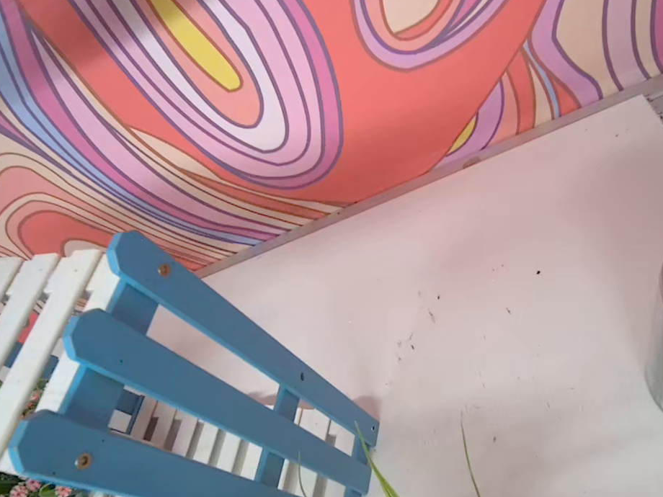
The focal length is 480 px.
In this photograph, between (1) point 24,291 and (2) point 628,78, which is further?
(2) point 628,78

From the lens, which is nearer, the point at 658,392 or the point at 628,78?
the point at 658,392

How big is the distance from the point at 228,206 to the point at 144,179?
9.7 cm

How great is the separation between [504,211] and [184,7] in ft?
1.16

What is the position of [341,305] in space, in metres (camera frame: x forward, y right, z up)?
(0.534, 0.014, -0.059)

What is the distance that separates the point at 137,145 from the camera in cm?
57.2

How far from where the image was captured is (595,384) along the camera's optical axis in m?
0.36

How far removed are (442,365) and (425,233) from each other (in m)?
0.15

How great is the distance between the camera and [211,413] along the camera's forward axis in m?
0.26

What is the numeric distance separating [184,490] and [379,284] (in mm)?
319

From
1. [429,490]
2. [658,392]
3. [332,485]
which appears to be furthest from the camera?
[332,485]

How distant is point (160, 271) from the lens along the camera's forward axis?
0.24 m

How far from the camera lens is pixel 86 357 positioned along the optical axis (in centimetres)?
20.8

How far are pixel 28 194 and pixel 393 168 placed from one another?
42.3 cm

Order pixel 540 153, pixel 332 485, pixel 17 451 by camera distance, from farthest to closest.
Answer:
pixel 540 153
pixel 332 485
pixel 17 451

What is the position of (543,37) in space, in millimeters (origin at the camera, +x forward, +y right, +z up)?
(485, 219, 202)

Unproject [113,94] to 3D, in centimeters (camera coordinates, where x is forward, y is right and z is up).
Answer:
(53.1, -21.5, 14.3)

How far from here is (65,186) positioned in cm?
60.7

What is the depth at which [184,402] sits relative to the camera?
0.24 meters

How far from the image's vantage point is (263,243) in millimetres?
672

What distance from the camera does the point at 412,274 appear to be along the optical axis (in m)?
0.51

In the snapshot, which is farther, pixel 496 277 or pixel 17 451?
pixel 496 277

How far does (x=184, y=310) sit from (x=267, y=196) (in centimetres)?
38.5
